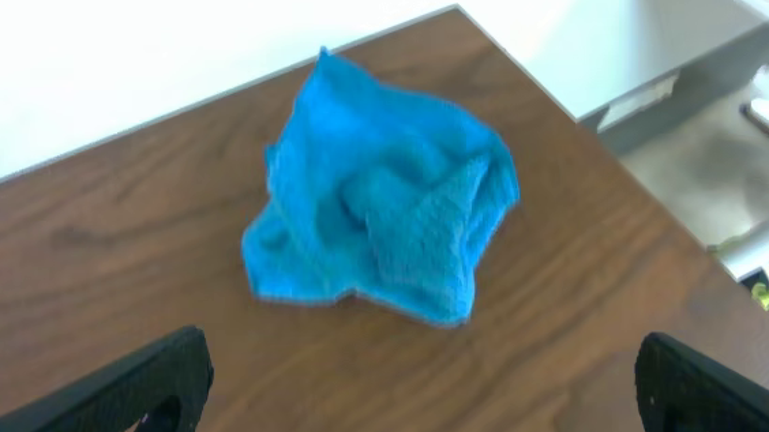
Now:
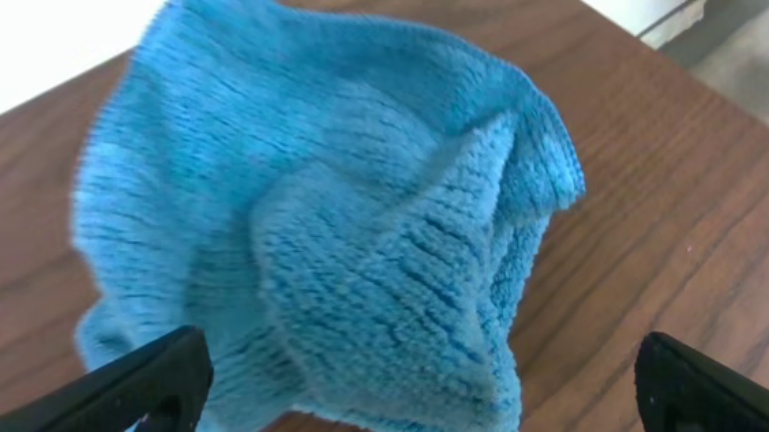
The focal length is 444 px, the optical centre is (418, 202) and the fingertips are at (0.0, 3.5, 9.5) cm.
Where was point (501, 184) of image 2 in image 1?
[478, 187]
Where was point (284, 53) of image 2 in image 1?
[374, 106]
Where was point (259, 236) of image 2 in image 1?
[362, 196]
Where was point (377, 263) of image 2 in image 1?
[418, 213]
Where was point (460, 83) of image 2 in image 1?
[464, 135]
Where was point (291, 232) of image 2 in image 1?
[379, 195]
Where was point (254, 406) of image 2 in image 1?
[347, 277]
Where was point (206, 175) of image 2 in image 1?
[326, 163]
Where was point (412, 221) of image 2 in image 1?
[435, 197]
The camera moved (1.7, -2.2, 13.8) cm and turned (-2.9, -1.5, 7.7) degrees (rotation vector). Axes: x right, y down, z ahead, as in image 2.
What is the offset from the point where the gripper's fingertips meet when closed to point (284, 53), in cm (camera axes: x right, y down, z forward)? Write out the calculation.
In image 1: (374, 106)
Lens distortion: small
Without the rotation = (374, 106) rotated by (2.9, 1.5, -7.7) degrees = (371, 89)
Disparity in x = 371 - 284 = 87 px
Pixels from centre = 371 - 418 = -47 px
Depth = (focal length * move right - pixels from centre * move ahead) / disparity = (444 * 1.7 - (-47) * 13.8) / 87 = (754.8 - (-648.6)) / 87 = 1403.4 / 87 = 16.1 cm
Right of the camera = (x - centre x) * depth / focal length = (284 - 418) * 16.1 / 444 = -4.9 cm
Down from the camera = (y - centre y) * depth / focal length = (53 - 202) * 16.1 / 444 = -5.4 cm
Offset = (right, down, depth) - fingertips = (-4.9, -5.4, 16.1) - (0.0, 3.5, 9.5) = (-4.9, -8.9, 6.6) cm
Between the fingers? no
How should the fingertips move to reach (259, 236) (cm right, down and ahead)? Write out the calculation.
In image 1: (362, 196)
Lens distortion: small
Without the rotation = (362, 196) rotated by (2.9, 1.5, -7.7) degrees = (372, 180)
Disparity in x = 372 - 259 = 113 px
Pixels from centre = 372 - 418 = -46 px
Depth = (focal length * move right - pixels from centre * move ahead) / disparity = (444 * 1.7 - (-46) * 13.8) / 113 = (754.8 - (-634.8)) / 113 = 1389.6 / 113 = 12.3 cm
Right of the camera = (x - centre x) * depth / focal length = (259 - 418) * 12.3 / 444 = -4.4 cm
Down from the camera = (y - centre y) * depth / focal length = (236 - 202) * 12.3 / 444 = 0.9 cm
Offset = (right, down, depth) - fingertips = (-4.4, 0.9, 12.3) - (0.0, 3.5, 9.5) = (-4.4, -2.6, 2.8) cm
Between the fingers? no
